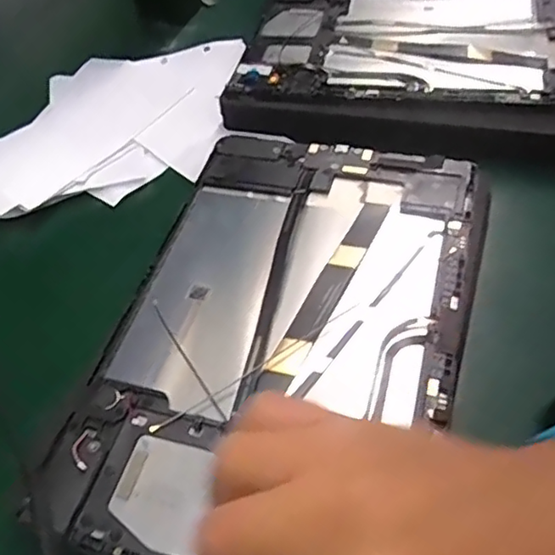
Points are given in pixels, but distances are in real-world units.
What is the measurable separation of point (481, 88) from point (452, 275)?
156mm

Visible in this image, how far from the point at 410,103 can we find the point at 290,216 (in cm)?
12.4

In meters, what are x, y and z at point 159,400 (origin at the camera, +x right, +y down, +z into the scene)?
(-0.050, 0.052, 0.257)

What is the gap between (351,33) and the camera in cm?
44.3

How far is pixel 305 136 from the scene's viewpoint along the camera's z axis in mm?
409

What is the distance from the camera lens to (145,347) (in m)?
0.277

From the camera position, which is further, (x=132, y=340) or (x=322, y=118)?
(x=322, y=118)

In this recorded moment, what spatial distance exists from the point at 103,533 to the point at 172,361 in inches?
2.99

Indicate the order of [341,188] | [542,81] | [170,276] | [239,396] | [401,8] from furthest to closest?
[401,8] > [542,81] > [341,188] > [170,276] > [239,396]

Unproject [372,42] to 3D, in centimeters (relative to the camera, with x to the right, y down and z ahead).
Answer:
(6.5, -16.3, 43.2)

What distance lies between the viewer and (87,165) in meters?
0.397

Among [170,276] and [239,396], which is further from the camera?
[170,276]

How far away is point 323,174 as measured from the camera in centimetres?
34.1

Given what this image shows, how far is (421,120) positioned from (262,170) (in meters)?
0.106

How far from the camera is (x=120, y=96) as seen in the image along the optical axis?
0.449 metres

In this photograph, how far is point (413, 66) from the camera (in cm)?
41.2

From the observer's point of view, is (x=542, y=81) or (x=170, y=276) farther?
(x=542, y=81)

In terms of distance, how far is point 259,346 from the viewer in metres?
0.270

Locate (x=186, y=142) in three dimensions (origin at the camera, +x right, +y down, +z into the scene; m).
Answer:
(-0.062, -0.090, 0.413)

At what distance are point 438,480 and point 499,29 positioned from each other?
0.362 meters

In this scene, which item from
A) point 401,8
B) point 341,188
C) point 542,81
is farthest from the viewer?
point 401,8

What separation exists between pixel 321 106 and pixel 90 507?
0.895ft

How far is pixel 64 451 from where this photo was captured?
24.2cm
